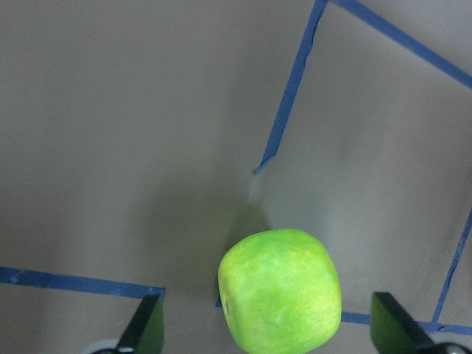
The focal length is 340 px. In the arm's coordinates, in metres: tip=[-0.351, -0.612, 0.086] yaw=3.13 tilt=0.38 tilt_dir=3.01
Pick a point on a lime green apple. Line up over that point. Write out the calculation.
Lime green apple: at (279, 279)
Where the gripper would land: (207, 240)
Error right in the image ~ 0.024 m
Error up in the image ~ -0.009 m
Image right, in the arm's axes = (cos(yaw), sin(yaw)) = (cos(3.13), sin(3.13)) = (-1.000, 0.012)
Image up, in the arm's axes = (-sin(yaw), cos(yaw)) = (-0.012, -1.000)
Move = error right * image right + error up * image up = 0.024 * (-1.000, 0.012) + (-0.009) * (-0.012, -1.000) = (-0.024, 0.009) m
Target = tip + move = (-0.351, -0.612) + (-0.024, 0.009) = (-0.375, -0.603) m
Distance to move = sqrt((-0.024)**2 + 0.009**2) = 0.026 m
Lined up to begin with (within 0.02 m)? 0.026 >= 0.02, so no
